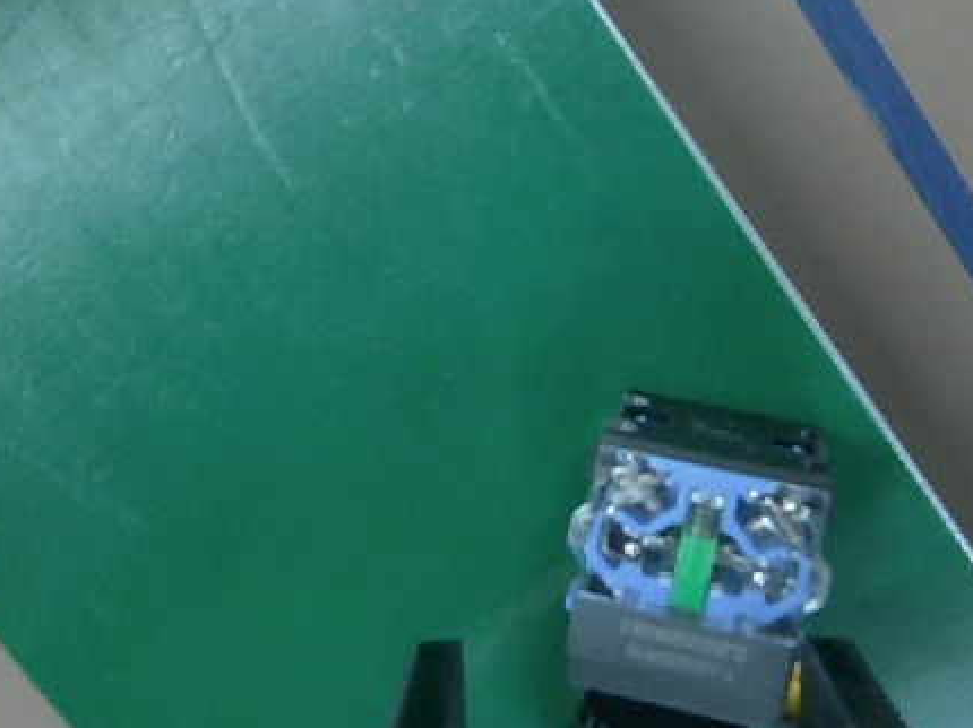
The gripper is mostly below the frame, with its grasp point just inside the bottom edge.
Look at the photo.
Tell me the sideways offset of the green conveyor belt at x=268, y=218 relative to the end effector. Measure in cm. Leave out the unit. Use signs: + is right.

-5.8

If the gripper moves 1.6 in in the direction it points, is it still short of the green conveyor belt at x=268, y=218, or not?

nope

